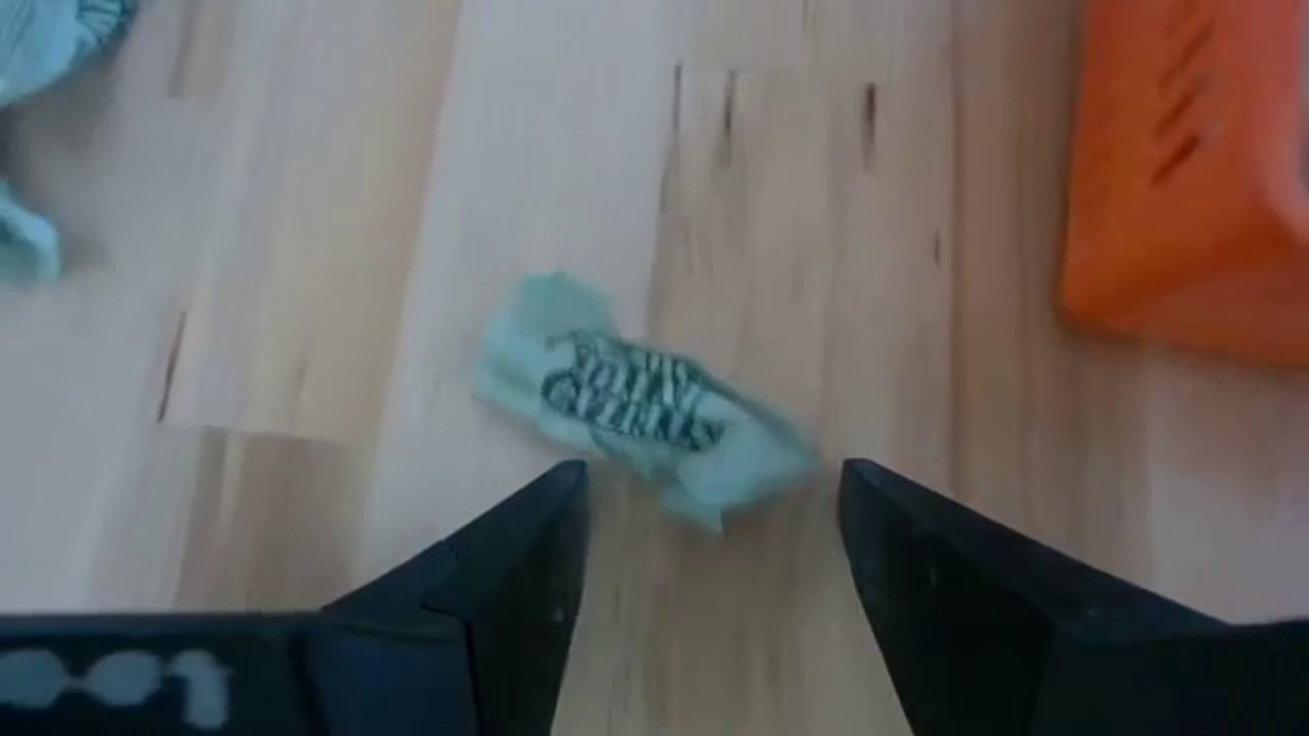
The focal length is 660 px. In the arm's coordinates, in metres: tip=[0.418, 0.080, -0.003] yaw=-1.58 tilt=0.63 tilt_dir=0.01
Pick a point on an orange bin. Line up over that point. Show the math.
Orange bin: at (1199, 185)
Going straight down, the gripper lands at: (720, 490)
Gap right in the picture ≈ 0.053 m
Gap up in the picture ≈ 0.030 m
Picture right, in the arm's axes = (cos(yaw), sin(yaw)) = (cos(-1.58), sin(-1.58)) = (-0.009, -1.000)
Picture up, in the arm's axes = (-sin(yaw), cos(yaw)) = (1.000, -0.009)
Move = gap right × picture right + gap up × picture up = 0.053 × (-0.009, -1.000) + 0.030 × (1.000, -0.009) = (0.030, -0.053) m
New position = tip + move = (0.418, 0.080) + (0.030, -0.053) = (0.448, 0.027) m
Distance to move = √(0.030² + (-0.053)²) = 0.061 m
Lined up before moving (within 0.02 m)? 0.061 ≥ 0.02, so no
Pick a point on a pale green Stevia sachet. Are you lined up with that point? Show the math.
Pale green Stevia sachet: at (639, 426)
Going straight down, the gripper lands at: (720, 490)
Gap right in the picture ≈ -0.013 m
Gap up in the picture ≈ 0.009 m
Picture right, in the arm's axes = (cos(yaw), sin(yaw)) = (cos(-1.58), sin(-1.58)) = (-0.009, -1.000)
Picture up, in the arm's axes = (-sin(yaw), cos(yaw)) = (1.000, -0.009)
Move = gap right × picture right + gap up × picture up = -0.013 × (-0.009, -1.000) + 0.009 × (1.000, -0.009) = (0.009, 0.013) m
New position = tip + move = (0.418, 0.080) + (0.009, 0.013) = (0.427, 0.093) m
Distance to move = √(0.009² + 0.013²) = 0.016 m
Lined up (within 0.02 m)? 0.016 < 0.02, so yes
